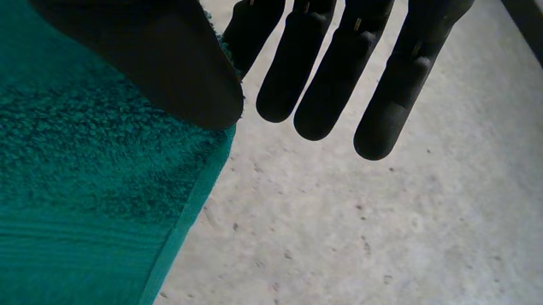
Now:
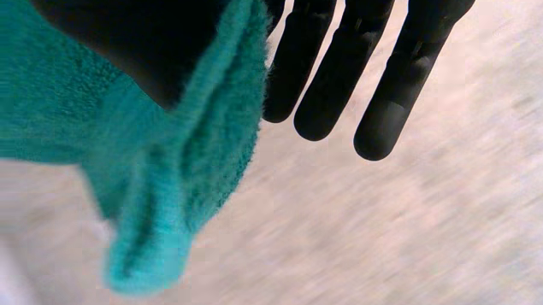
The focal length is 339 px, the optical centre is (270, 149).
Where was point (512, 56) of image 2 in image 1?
[352, 166]
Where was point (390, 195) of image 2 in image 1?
[237, 300]
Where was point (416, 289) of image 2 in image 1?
out of view
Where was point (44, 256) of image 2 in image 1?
out of view
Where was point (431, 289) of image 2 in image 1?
out of view
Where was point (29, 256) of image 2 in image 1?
out of view
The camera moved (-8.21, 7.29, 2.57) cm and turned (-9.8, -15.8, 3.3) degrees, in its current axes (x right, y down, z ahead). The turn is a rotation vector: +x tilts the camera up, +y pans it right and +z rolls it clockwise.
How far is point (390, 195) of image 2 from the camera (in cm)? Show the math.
Same point in image 1: (237, 300)
Lens distortion: small
Corrected for the turn = (237, 300) rotated by (9.8, 15.8, -3.3) degrees = (337, 235)
Shift in x = 337 − 390 = -53 px
Pixels from centre = 337 − 270 = 67 px
Depth = (focal length × move right − pixels from centre × move ahead) / shift = (339 × (-8.21) − 67 × 2.57) / (-53) = (-2783.19 − 172.19) / (-53) = -2955.38 / (-53) = 55.8 cm
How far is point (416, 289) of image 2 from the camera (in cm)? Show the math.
Same point in image 1: out of view, so can't triangulate
Depth ≈ 53.6 cm
